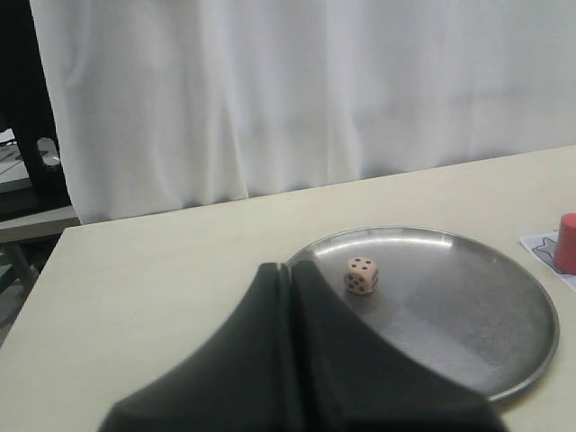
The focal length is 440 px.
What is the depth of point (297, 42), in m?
0.615
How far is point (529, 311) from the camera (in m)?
0.399
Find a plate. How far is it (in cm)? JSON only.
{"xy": [459, 306], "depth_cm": 41.6}
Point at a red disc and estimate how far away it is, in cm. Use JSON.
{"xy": [564, 256], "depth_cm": 45.8}
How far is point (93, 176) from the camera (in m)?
0.643
